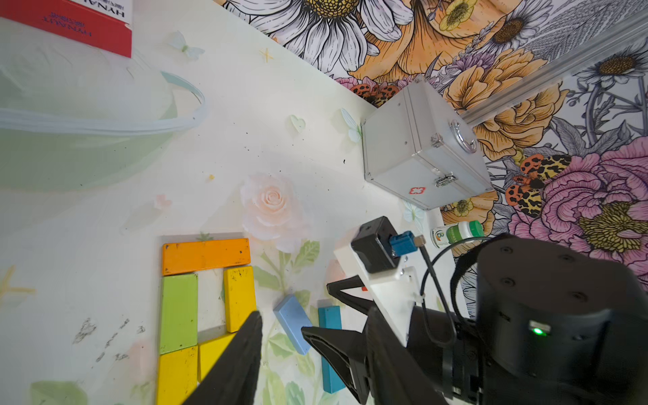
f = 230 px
sideways offset the yellow block at (179,363) vs gripper
Report lengths in metres.
left by 0.121 m
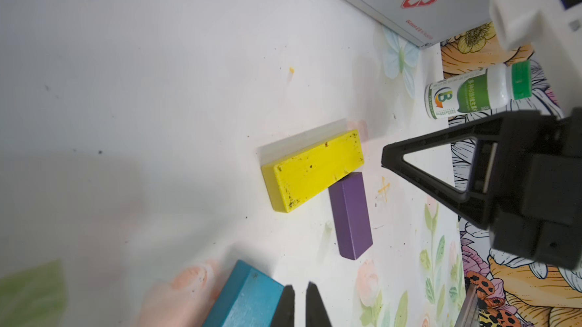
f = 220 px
sideways offset the purple block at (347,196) vs gripper
Report lengths in metres.
right by 0.035 m
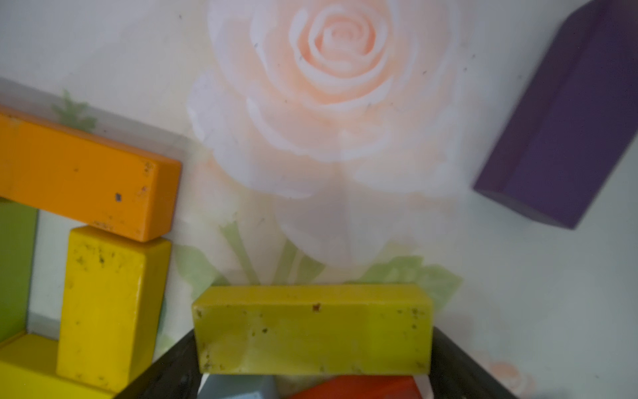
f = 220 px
sideways offset the orange block at (69,172) vs gripper
Report lengths in metres.
left by 0.088 m
